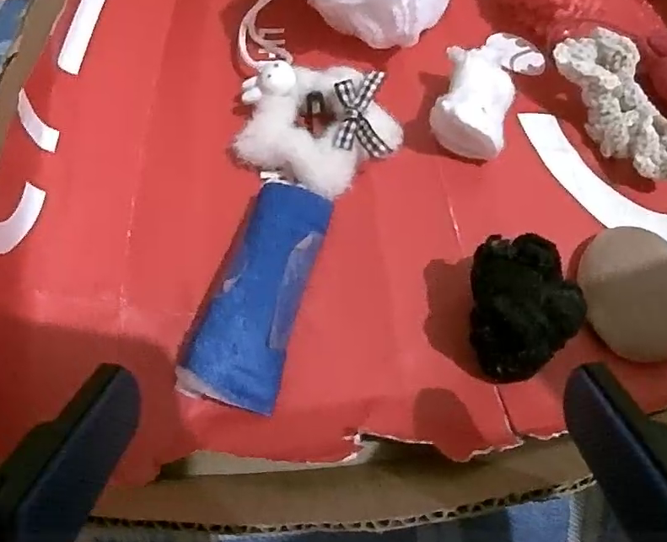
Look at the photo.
**Question:** How much distance separates the camera from the spot at (80, 359), in cm?
**Answer:** 14 cm

**Question:** How much more depth does the spot at (185, 18) have than the spot at (359, 332), in cm?
**Answer:** 5 cm

**Question:** If you stretched a string from the spot at (185, 18) straight to the spot at (628, 470), how long would it be, in cm?
**Answer:** 24 cm

**Question:** how far apart the spot at (80, 359) and the spot at (498, 271)
Give it in cm.
**Answer:** 12 cm

